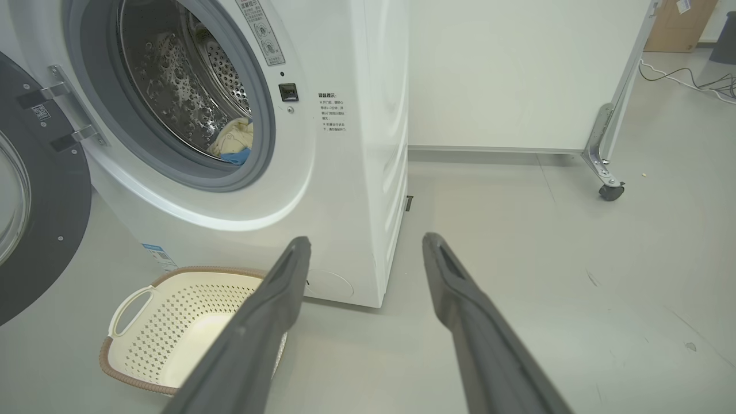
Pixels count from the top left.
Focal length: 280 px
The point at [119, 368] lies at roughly 0.452 metres from the camera.
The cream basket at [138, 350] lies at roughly 0.509 metres from the camera.
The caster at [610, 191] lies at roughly 0.790 metres from the camera.
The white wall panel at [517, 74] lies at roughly 0.798 metres from the camera.
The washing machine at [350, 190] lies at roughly 0.394 metres from the camera.
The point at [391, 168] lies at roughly 0.536 metres from the camera.
